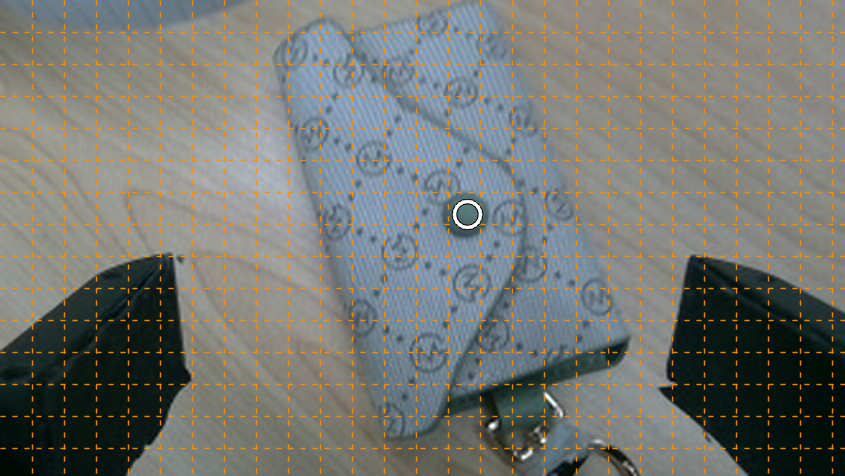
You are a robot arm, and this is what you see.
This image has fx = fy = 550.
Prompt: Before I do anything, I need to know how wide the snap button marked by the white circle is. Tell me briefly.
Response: 10 millimeters

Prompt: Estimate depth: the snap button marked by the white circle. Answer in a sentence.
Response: That's 129 millimeters.

